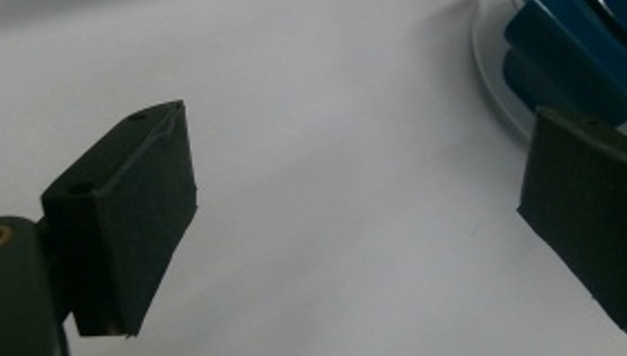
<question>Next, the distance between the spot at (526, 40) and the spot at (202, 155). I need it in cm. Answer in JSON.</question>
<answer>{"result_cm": 12}</answer>
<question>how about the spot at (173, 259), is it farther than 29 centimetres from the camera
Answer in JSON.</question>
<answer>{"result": false}</answer>
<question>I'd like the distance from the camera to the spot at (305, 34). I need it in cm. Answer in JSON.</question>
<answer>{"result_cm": 21}</answer>
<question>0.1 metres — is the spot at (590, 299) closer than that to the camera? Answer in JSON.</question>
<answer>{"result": false}</answer>
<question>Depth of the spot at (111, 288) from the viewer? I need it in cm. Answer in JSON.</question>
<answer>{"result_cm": 8}</answer>
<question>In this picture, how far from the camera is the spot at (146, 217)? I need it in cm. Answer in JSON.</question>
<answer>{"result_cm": 9}</answer>
